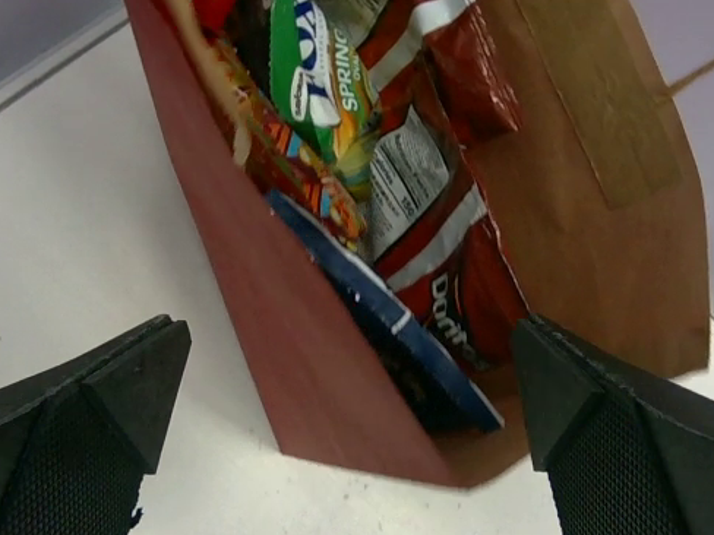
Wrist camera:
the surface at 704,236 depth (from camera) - 23.2 centimeters
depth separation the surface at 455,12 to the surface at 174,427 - 10.6 centimeters
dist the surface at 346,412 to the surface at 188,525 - 21.7 centimeters
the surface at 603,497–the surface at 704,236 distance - 17.9 centimeters
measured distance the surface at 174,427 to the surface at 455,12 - 31.7 centimeters
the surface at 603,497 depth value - 9.5 centimeters
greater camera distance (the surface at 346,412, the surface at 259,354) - The surface at 259,354
